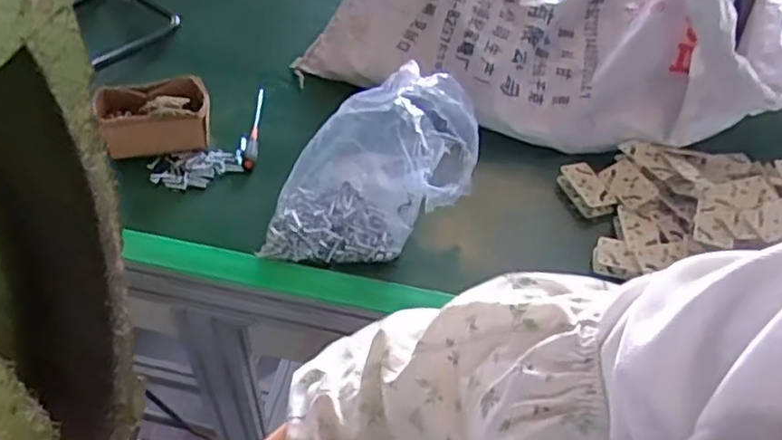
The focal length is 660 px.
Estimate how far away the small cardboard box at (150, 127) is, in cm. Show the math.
Opposite edges: (97, 124), (210, 110)
Physical span ≈ 15.6 cm
Apparent span = √((210 - 97)² + (124 - 110)²) = 114 px
Distance from the camera = focal length · physical span / apparent span = 660 · 15.6 / 114 = 90.3 cm
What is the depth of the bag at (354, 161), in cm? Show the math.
Opposite edges: (257, 255), (449, 74)
Physical span ≈ 29.9 cm
Apparent span = √((449 - 257)² + (255 - 74)²) = 264 px
Distance from the camera = focal length · physical span / apparent span = 660 · 29.9 / 264 = 74.8 cm
